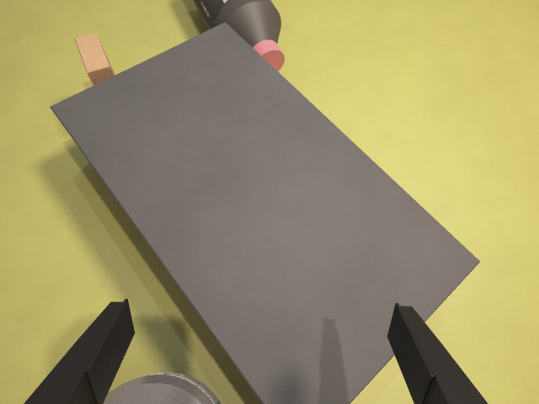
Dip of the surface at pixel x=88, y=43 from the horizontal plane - 0 deg
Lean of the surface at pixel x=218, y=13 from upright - 36 deg
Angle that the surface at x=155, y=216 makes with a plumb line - 90 deg
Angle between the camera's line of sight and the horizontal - 65 deg
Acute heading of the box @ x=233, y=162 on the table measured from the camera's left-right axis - 50 deg
